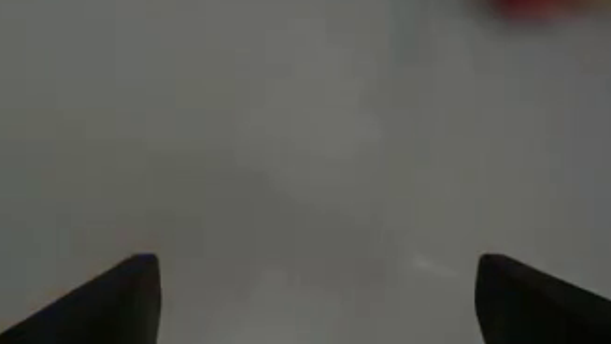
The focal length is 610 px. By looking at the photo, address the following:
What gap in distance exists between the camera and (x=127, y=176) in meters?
0.230

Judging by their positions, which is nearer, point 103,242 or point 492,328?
point 492,328

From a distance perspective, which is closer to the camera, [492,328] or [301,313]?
[492,328]

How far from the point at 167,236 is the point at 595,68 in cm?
19.6

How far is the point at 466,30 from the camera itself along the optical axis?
0.258 m

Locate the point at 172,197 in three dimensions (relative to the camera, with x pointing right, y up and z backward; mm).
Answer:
(-52, -10, -233)

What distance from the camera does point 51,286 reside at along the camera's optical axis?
0.732ft

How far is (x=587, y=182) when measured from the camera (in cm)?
26.8

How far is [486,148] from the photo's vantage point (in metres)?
0.259

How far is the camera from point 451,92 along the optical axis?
0.257m

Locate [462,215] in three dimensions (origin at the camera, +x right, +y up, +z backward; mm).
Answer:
(65, -18, -256)

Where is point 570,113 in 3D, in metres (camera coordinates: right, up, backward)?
(0.114, 0.025, -0.267)

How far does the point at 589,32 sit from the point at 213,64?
6.43 inches

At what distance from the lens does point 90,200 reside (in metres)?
0.227

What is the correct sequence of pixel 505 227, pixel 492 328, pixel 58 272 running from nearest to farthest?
1. pixel 492 328
2. pixel 58 272
3. pixel 505 227

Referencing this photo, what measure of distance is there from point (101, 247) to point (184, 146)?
5.0 centimetres

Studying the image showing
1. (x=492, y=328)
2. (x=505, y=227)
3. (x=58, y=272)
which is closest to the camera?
(x=492, y=328)

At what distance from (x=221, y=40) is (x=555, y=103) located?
0.475 ft

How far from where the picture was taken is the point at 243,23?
0.240m

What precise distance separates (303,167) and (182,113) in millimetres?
53

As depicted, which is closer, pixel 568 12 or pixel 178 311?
pixel 178 311

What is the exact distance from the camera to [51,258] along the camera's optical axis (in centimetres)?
22.3

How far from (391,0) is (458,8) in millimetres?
29
